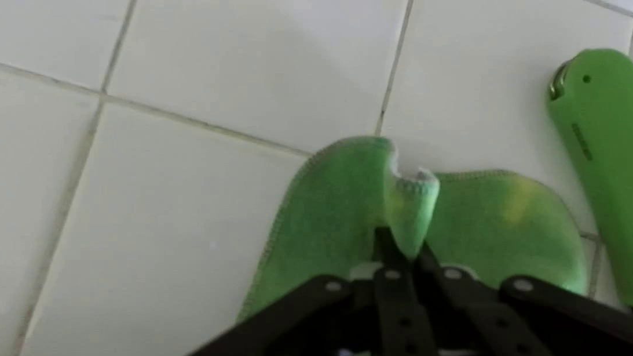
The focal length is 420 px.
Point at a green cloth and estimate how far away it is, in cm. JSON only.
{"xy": [492, 221], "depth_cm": 17.1}
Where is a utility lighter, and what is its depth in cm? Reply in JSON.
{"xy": [603, 109], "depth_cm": 18.0}
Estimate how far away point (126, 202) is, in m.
0.165
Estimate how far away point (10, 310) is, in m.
0.156
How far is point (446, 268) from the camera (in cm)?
13.2
